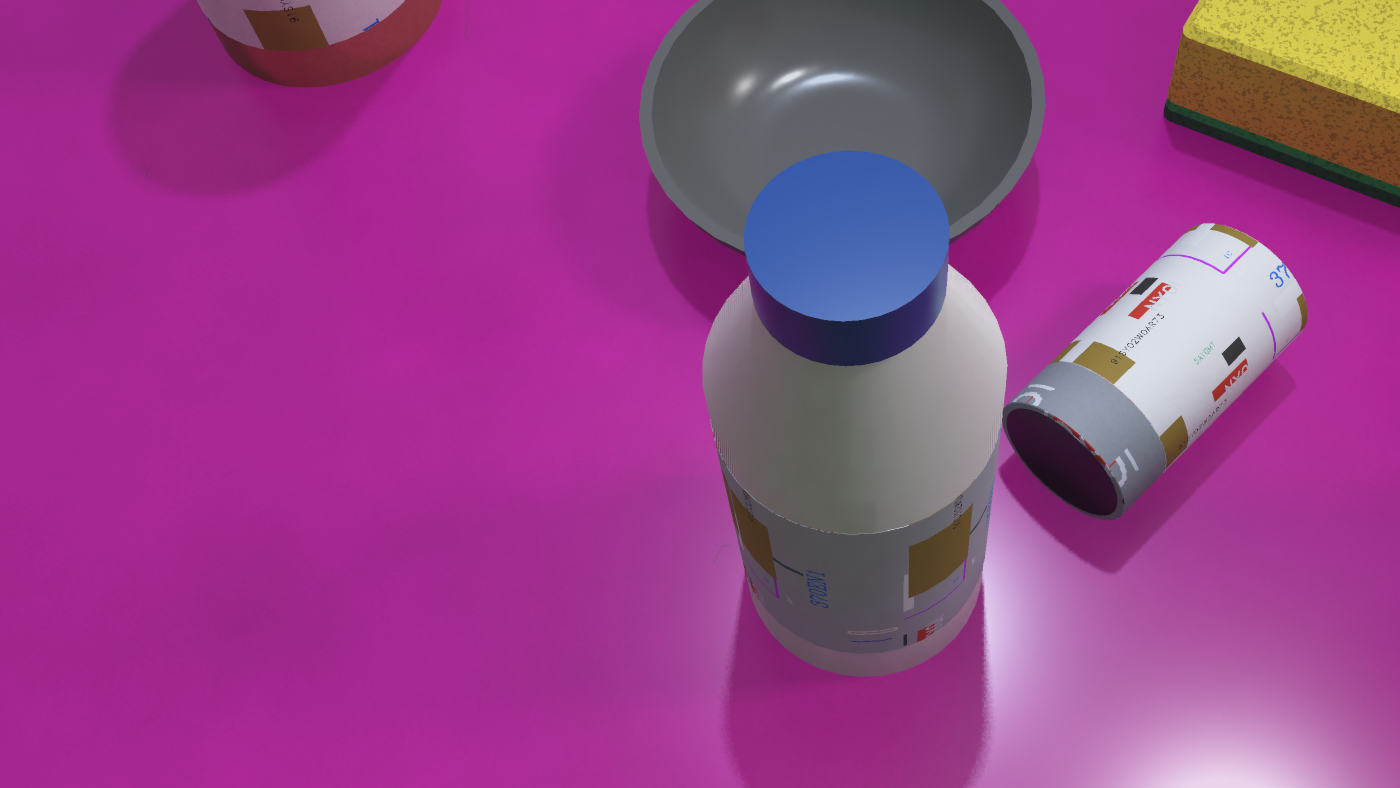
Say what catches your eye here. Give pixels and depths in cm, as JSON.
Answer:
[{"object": "battery", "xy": [1155, 369], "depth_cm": 31.7}]

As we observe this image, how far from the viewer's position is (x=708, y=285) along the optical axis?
1.237 feet

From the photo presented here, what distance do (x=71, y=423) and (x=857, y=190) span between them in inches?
9.22

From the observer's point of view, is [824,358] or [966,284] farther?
[966,284]

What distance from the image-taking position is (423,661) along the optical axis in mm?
339

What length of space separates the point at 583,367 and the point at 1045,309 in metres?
0.110

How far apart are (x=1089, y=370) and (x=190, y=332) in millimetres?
219

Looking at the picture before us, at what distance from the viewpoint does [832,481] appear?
24.7 cm

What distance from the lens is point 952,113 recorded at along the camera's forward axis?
38.6 centimetres

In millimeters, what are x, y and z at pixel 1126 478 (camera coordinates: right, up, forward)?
(86, -17, 314)

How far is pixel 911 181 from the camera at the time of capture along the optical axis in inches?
9.05

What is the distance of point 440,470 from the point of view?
1.185 ft

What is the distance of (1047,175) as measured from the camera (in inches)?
15.01

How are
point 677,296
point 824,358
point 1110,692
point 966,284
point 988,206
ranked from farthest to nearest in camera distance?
point 677,296
point 988,206
point 1110,692
point 966,284
point 824,358

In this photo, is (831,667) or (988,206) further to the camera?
(988,206)

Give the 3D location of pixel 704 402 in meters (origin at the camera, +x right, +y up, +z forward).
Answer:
(0.001, -0.002, 0.362)

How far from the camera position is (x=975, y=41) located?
38.2cm
